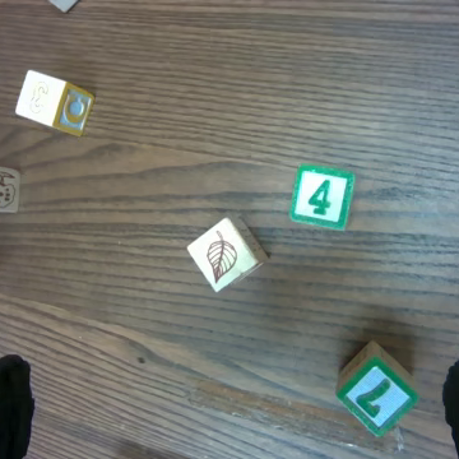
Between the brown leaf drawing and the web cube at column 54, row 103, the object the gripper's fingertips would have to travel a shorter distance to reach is the brown leaf drawing.
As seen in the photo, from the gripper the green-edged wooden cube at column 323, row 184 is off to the right.
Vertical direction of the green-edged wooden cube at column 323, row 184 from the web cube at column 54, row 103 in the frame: down
